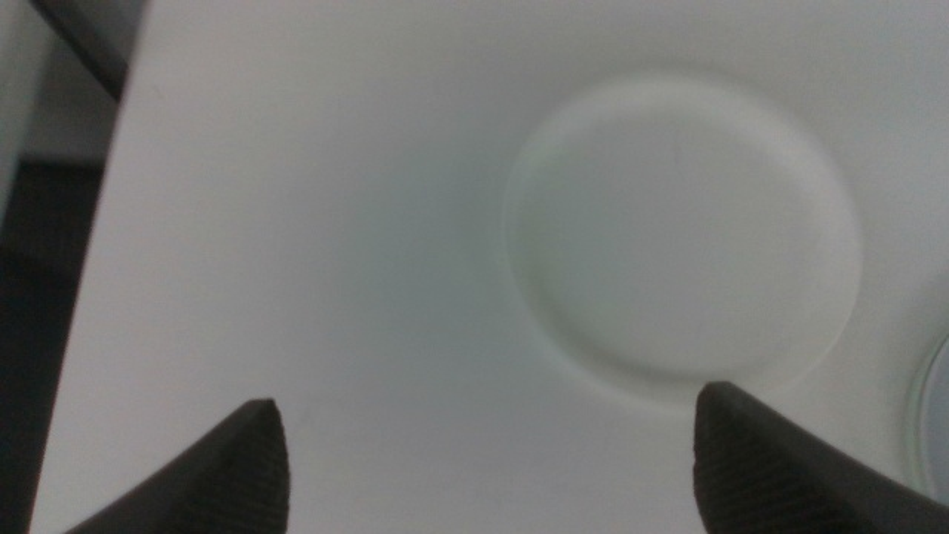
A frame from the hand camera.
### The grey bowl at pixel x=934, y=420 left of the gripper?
no

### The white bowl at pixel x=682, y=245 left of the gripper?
no

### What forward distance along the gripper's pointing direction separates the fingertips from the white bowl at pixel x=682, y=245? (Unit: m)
Something like 0.242 m.

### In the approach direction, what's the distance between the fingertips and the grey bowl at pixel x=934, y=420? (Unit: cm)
Still 18.9 cm.

